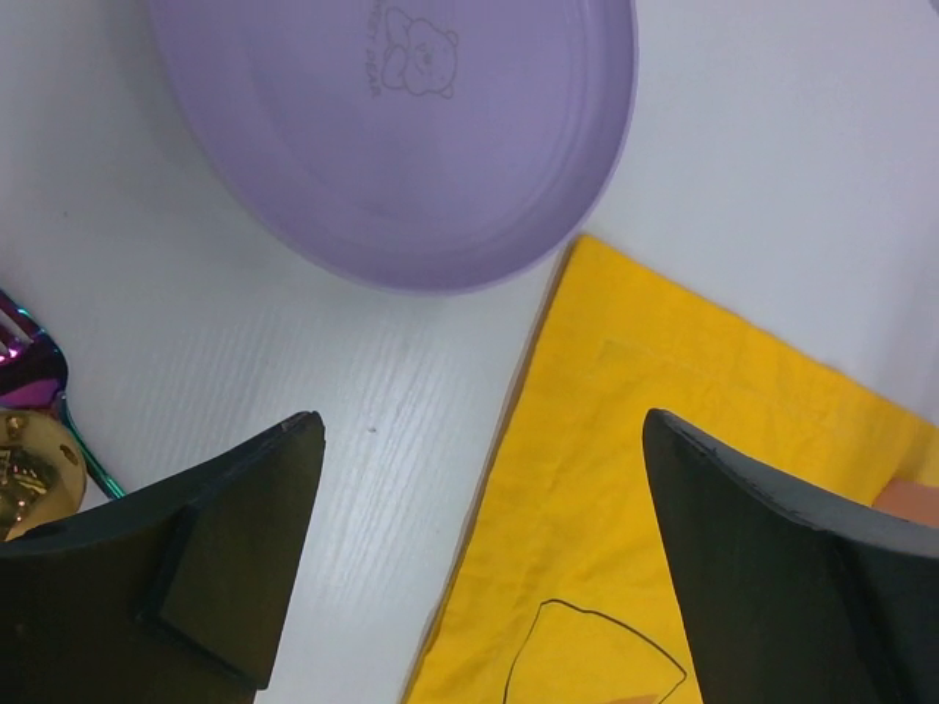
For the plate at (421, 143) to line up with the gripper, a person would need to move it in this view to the right.
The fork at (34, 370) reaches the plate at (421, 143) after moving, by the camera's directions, 12.7 centimetres right, 9.6 centimetres up and 5.4 centimetres forward.
